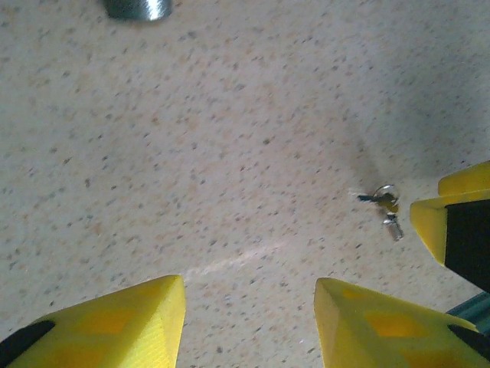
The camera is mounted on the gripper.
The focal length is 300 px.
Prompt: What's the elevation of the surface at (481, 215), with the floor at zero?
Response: approximately 8.2cm

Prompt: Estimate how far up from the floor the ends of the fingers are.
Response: approximately 8.9cm

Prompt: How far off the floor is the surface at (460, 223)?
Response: approximately 7.4cm

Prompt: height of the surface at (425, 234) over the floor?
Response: approximately 5.2cm

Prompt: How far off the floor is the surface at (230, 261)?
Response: approximately 0.0cm

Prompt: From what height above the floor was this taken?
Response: approximately 17.1cm

